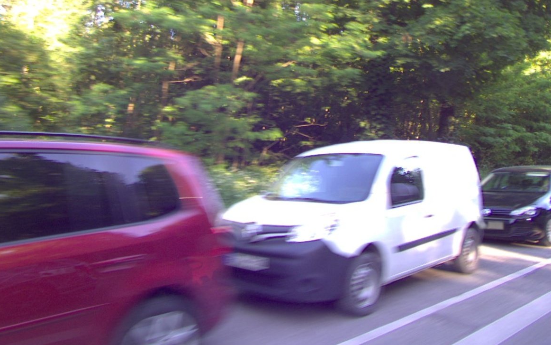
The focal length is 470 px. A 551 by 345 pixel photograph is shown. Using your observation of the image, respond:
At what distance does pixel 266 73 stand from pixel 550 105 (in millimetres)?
19792

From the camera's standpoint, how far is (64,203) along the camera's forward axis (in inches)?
103

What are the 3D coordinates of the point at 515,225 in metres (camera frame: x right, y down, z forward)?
(4.32, 0.92, 8.97)

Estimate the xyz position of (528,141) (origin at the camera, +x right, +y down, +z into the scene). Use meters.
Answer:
(15.68, -1.87, 30.84)

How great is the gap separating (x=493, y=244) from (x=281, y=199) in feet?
18.1

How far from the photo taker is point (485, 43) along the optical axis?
16119 millimetres

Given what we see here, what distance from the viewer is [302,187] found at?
18.2 feet

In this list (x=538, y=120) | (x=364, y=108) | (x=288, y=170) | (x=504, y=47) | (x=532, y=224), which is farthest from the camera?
(x=538, y=120)

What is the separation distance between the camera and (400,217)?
5.28m

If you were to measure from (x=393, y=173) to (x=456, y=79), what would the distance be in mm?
14150

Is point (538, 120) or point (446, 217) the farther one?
point (538, 120)

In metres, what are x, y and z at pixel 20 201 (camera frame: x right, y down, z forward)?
(-1.42, 0.15, 2.50)

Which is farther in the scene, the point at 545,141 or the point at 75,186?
the point at 545,141

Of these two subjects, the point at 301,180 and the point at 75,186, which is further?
the point at 301,180

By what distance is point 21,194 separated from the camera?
99.5 inches

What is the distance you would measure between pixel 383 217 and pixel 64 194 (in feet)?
10.9

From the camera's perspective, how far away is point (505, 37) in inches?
555

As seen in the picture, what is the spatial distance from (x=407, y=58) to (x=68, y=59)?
13081 mm

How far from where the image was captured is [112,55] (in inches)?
855

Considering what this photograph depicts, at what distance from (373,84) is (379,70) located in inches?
23.0

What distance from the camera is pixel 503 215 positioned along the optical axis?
1044 centimetres

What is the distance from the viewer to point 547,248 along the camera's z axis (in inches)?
344

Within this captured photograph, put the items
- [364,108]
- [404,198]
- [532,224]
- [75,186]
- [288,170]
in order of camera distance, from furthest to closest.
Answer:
[364,108] → [532,224] → [288,170] → [404,198] → [75,186]
